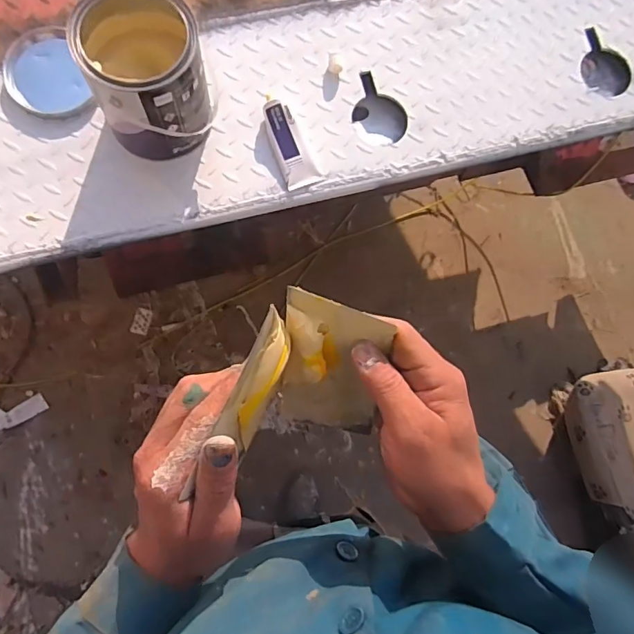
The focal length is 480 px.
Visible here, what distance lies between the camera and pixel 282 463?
1427 millimetres

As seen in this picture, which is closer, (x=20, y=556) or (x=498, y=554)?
(x=498, y=554)

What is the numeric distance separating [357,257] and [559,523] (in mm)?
1038

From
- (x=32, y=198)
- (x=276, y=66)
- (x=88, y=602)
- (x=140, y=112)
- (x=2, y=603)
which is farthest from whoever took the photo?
(x=2, y=603)

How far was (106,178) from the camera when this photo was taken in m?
0.709

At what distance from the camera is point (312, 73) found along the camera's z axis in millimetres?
778

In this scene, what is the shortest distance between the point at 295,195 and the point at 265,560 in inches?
20.91

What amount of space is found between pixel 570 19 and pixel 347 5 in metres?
0.383

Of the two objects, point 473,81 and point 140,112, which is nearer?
point 140,112

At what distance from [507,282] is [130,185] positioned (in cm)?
134.6

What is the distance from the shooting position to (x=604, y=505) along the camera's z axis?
51.93 inches

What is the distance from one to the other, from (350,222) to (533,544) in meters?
1.480

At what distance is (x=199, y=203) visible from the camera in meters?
0.714

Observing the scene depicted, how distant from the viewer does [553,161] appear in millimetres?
1383

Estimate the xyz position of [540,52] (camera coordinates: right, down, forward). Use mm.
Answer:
(366, -430, 823)

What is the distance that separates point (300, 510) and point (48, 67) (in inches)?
47.26

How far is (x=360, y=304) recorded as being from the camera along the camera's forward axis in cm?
162.1

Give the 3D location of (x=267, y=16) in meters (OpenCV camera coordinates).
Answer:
(-0.078, -0.474, 0.794)

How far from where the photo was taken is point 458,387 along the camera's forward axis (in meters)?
0.316

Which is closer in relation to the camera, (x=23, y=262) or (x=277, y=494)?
(x=23, y=262)

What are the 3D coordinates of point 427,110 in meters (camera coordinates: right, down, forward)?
(0.173, -0.322, 0.782)

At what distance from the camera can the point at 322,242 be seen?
5.609 ft

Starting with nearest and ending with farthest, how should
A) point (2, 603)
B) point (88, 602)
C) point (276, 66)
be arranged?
1. point (88, 602)
2. point (276, 66)
3. point (2, 603)
